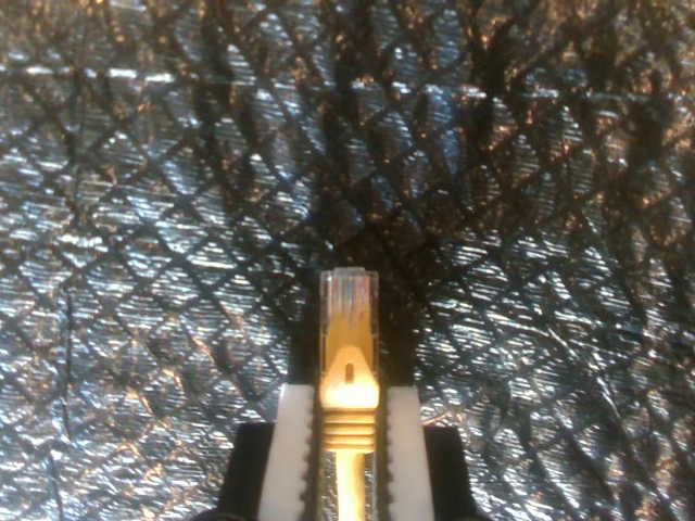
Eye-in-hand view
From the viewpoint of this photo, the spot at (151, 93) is 12.0 cm away.
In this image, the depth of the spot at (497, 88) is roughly 12.0 cm.
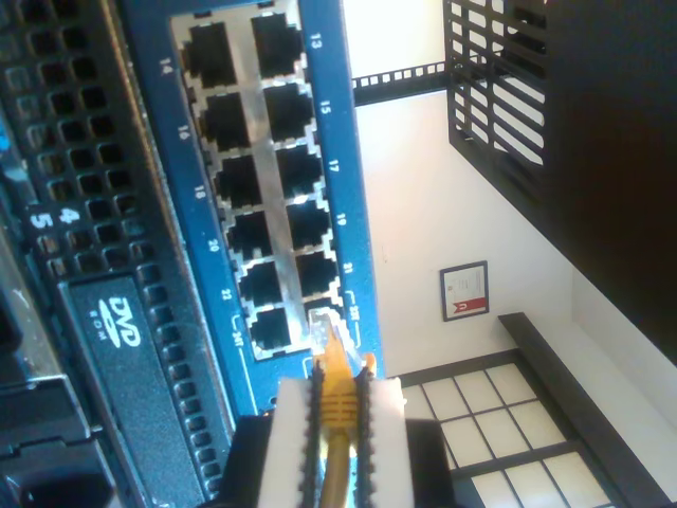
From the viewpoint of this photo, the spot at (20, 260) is 13.2 cm away.
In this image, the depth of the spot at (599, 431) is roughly 319.5 cm.
